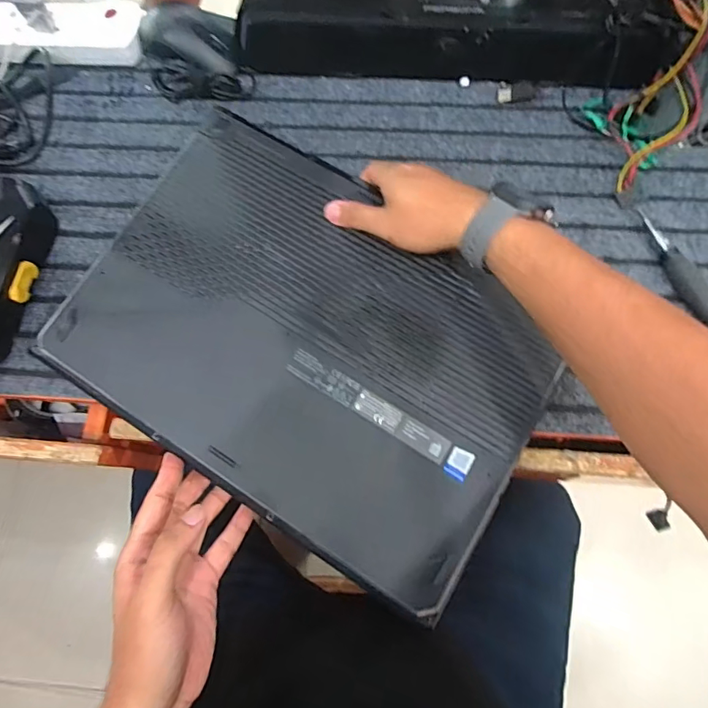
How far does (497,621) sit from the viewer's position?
58.1 centimetres

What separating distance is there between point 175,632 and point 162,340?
0.704ft

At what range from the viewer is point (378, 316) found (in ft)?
1.315

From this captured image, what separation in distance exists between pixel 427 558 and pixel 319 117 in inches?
17.10

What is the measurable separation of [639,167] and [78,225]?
562 millimetres

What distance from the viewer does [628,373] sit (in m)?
0.276

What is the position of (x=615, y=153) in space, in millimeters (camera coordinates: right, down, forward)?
(263, -206, 490)

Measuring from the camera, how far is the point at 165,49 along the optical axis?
469mm

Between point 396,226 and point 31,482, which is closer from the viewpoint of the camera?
point 396,226

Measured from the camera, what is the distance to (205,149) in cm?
42.6

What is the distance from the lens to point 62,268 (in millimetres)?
439

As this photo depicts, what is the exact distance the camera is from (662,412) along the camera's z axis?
266mm

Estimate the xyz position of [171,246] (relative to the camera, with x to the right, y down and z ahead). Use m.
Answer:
(-0.166, -0.098, 0.408)

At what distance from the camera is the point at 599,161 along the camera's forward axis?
487mm

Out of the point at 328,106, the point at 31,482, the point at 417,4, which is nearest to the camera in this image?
the point at 417,4

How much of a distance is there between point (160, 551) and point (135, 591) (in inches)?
1.13

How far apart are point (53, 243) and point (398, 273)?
1.110 ft

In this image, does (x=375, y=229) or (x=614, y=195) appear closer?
(x=375, y=229)

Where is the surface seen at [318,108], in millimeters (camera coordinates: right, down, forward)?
(-40, -268, 493)

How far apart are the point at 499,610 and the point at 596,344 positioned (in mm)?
431

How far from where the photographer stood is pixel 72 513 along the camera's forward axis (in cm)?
109.4

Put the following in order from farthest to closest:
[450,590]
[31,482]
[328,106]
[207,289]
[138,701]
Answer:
[31,482]
[328,106]
[207,289]
[450,590]
[138,701]
